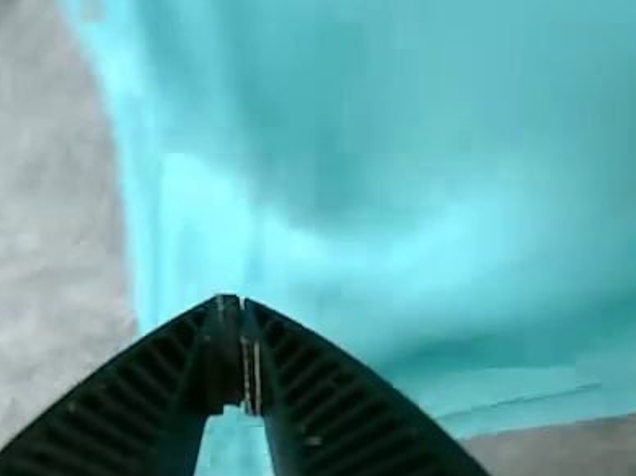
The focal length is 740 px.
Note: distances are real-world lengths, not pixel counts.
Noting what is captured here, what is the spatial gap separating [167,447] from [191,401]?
0.042 feet

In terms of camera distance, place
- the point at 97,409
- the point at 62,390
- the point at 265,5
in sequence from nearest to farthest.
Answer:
1. the point at 97,409
2. the point at 265,5
3. the point at 62,390

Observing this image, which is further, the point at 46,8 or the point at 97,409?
the point at 46,8

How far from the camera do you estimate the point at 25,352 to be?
168 mm

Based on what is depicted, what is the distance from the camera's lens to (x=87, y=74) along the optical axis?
0.139 meters

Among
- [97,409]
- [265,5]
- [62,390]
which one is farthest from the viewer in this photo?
[62,390]

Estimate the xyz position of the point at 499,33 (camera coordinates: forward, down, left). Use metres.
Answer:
(0.136, -0.037, -0.033)

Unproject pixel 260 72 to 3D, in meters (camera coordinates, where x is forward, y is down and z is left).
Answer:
(0.137, -0.031, 0.011)

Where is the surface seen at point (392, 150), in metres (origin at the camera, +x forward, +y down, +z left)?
(0.144, -0.017, -0.014)

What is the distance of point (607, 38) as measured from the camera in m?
0.138

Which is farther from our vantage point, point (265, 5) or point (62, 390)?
point (62, 390)

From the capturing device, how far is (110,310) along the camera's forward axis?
0.539 ft

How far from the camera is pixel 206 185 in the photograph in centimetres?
14.5

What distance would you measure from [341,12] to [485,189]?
44 millimetres

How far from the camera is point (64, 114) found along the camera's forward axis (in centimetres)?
14.3

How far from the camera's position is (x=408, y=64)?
0.138 meters

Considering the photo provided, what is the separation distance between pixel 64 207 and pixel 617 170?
0.362 feet

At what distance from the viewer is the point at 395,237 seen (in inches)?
5.91

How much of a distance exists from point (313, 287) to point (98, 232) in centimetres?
4.7

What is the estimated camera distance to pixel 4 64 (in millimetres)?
137

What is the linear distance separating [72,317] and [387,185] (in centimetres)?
7.6

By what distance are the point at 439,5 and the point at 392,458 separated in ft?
0.267
